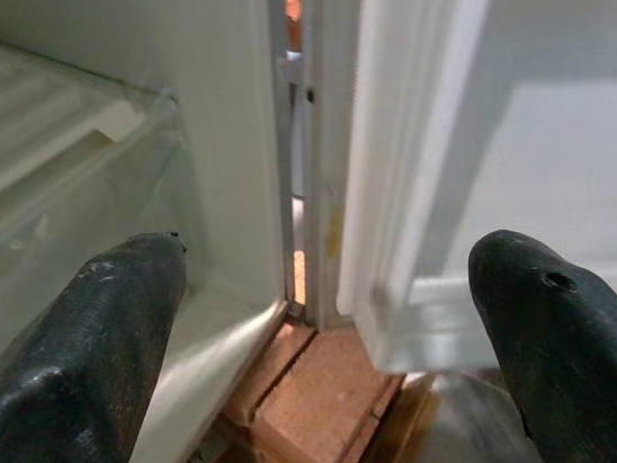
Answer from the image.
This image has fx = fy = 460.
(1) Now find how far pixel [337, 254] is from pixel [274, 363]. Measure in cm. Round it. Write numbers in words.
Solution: sixteen centimetres
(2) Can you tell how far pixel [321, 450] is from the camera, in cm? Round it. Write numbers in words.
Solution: forty-three centimetres
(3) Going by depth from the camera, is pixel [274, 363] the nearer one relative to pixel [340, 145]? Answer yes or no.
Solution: no
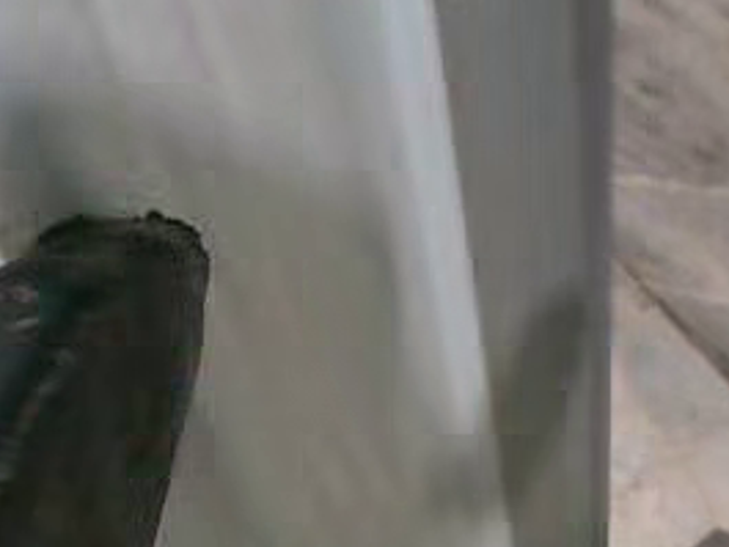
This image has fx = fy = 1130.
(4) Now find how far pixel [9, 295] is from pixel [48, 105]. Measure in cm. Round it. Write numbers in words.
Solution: two centimetres
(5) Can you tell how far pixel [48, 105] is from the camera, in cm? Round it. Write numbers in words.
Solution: nine centimetres
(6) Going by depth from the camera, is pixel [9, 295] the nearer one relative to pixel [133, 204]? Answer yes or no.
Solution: yes
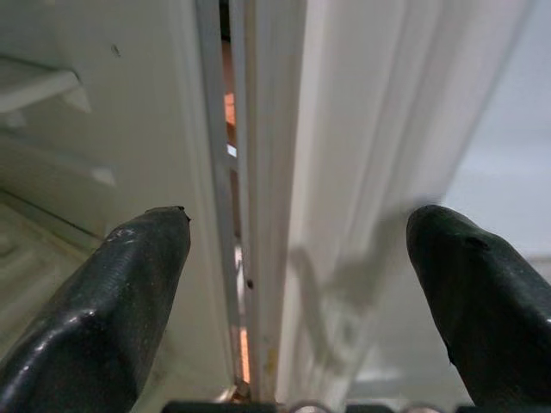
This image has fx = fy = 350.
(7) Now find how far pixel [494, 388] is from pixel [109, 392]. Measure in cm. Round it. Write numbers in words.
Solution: seven centimetres
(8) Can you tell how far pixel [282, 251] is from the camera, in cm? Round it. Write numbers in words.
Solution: twenty-five centimetres
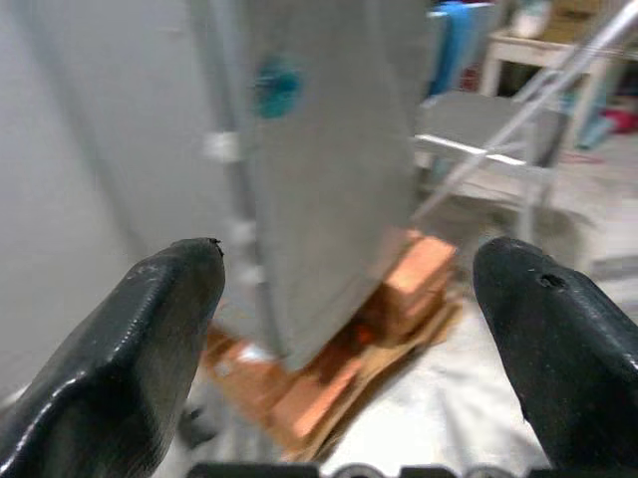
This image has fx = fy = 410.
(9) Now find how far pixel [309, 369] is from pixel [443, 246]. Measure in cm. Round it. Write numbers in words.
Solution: forty-two centimetres
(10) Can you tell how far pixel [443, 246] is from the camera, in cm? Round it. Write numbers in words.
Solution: ninety-six centimetres
